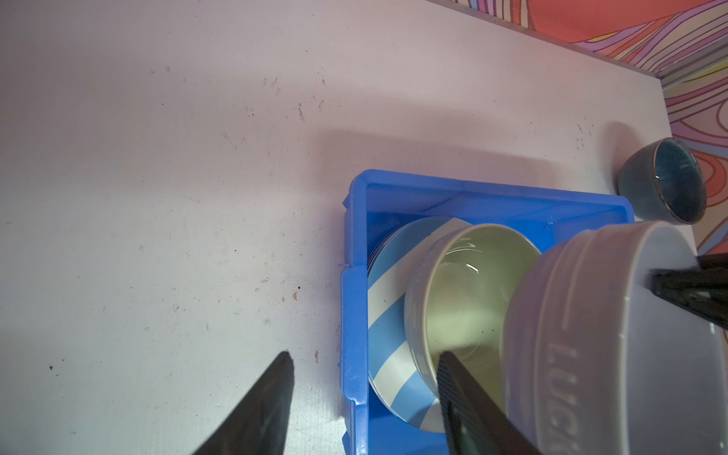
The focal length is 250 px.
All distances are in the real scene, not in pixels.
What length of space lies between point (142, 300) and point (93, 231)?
0.235ft

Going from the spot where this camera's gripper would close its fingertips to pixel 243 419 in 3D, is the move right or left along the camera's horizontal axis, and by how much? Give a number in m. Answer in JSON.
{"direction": "left", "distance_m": 0.030}

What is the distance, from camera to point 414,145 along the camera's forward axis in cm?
34.8

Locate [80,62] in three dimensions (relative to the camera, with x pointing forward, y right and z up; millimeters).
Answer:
(244, -275, 144)

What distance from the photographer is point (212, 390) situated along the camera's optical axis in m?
0.238

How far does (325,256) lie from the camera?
28.9 centimetres

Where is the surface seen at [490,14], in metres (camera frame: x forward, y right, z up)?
(0.463, 0.227, 0.356)

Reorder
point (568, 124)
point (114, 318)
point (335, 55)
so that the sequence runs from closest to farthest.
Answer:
point (114, 318) → point (335, 55) → point (568, 124)

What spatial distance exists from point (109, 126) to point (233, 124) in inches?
4.27

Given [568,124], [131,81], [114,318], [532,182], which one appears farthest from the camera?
[568,124]

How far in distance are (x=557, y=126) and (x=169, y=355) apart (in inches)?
24.49

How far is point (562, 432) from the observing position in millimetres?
97

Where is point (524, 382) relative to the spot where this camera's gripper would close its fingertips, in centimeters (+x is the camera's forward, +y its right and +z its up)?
(1.8, 7.1, -1.5)

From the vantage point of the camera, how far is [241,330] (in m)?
0.252

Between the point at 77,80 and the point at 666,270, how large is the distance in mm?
494

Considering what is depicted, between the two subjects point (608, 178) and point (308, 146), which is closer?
point (308, 146)

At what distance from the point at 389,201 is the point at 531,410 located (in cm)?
18.6

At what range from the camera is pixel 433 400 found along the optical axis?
0.249 metres

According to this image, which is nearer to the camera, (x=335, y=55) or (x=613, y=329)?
(x=613, y=329)

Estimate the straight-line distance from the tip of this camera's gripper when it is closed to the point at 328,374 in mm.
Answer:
207

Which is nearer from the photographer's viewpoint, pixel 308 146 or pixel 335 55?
pixel 308 146

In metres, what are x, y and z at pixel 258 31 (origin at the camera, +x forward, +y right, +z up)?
(0.303, -0.130, 0.215)

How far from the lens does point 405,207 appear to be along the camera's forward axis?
279 mm

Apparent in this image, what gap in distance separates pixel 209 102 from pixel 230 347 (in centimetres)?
24.0

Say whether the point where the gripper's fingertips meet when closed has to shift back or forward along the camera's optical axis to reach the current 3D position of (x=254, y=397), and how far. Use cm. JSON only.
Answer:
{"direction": "back", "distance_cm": 2.4}

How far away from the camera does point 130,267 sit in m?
0.232

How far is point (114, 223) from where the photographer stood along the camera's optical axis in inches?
9.19
